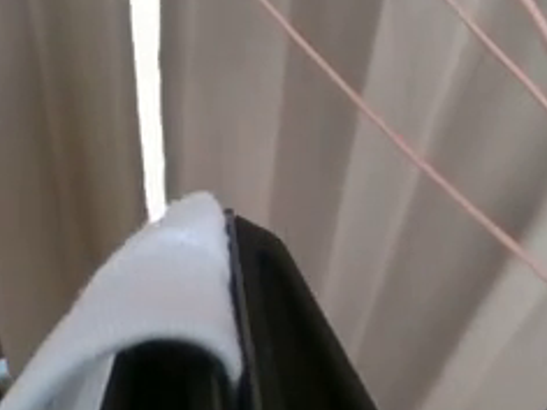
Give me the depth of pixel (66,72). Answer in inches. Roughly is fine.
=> approx. 30in
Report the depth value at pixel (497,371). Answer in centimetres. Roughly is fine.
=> approx. 117cm
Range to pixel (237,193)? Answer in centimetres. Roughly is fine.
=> approx. 86cm
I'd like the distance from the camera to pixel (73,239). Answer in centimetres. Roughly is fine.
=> approx. 98cm
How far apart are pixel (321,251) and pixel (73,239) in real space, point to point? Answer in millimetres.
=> approx. 340mm
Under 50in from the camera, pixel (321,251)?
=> yep
